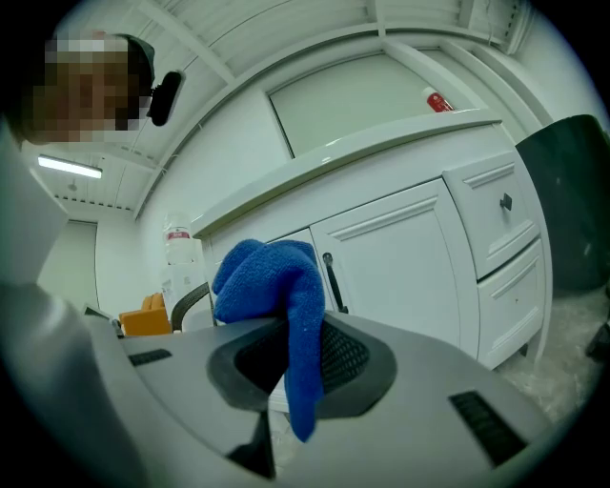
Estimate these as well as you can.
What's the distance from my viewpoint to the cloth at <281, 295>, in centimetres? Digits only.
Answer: 8.6
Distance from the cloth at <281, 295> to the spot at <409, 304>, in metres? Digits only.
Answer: 0.265
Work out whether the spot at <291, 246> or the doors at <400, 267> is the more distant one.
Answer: doors at <400, 267>
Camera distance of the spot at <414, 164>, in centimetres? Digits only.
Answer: 22.9
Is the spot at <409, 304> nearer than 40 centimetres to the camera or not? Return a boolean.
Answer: True
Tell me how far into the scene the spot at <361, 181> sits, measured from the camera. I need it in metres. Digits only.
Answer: 0.264
